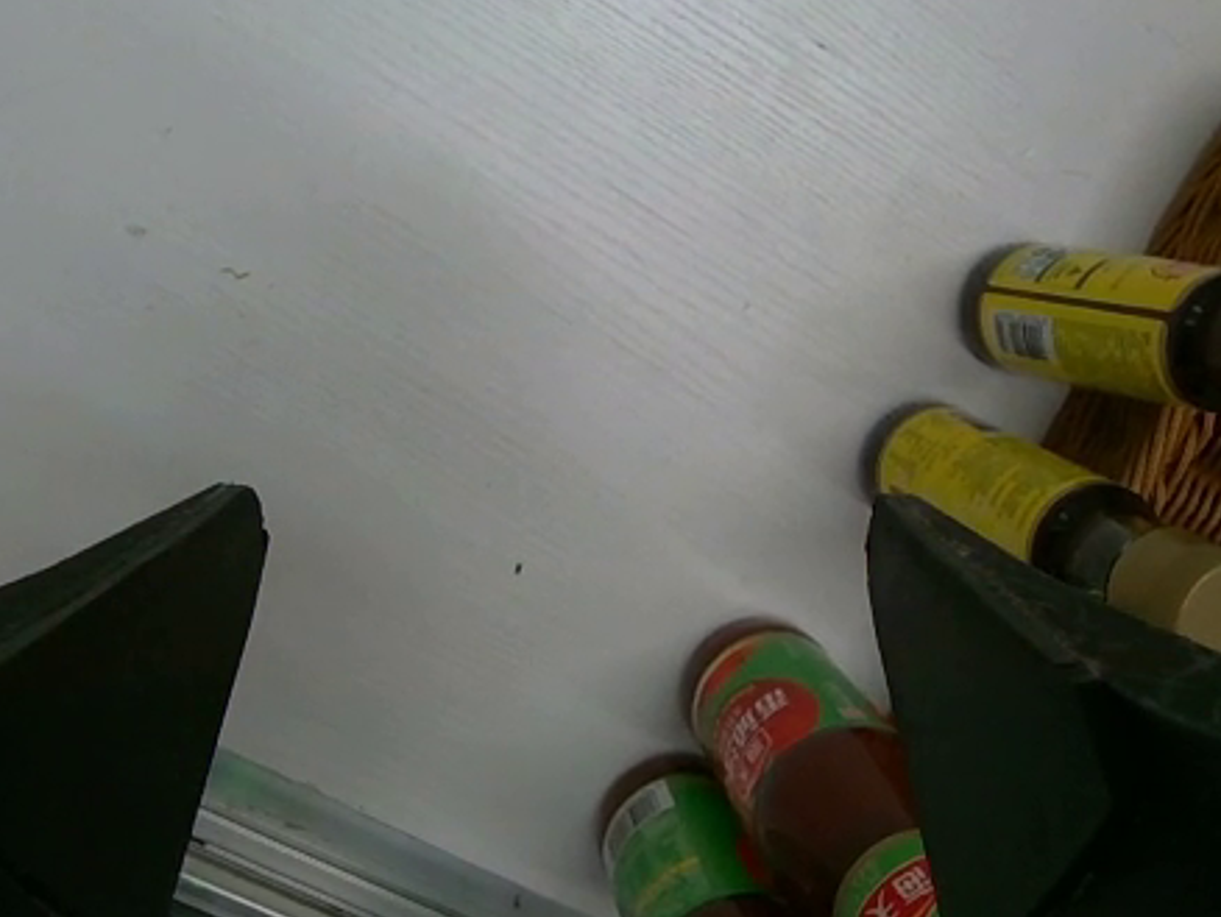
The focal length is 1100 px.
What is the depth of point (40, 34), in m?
0.31
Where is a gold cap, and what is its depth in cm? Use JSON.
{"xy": [1172, 578], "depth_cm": 23.3}
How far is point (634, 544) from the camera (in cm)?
36.5
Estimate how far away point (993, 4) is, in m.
0.35
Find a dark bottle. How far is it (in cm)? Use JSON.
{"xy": [1172, 333], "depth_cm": 27.2}
